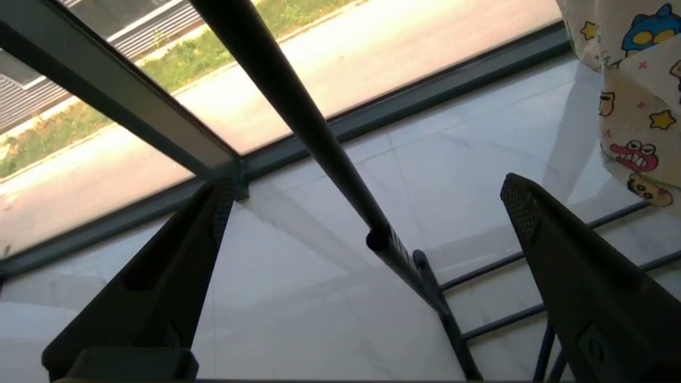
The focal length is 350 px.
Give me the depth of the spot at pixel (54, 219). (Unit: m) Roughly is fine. Approx. 1.13 m.
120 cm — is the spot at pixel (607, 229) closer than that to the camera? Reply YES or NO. YES.
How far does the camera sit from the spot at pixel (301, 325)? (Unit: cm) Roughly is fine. Approx. 85 cm.
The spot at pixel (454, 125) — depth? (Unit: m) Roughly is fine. Approx. 0.87 m.
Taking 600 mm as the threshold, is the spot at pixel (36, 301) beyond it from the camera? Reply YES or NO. YES.
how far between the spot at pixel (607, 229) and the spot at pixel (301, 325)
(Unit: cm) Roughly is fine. Approx. 73 cm.
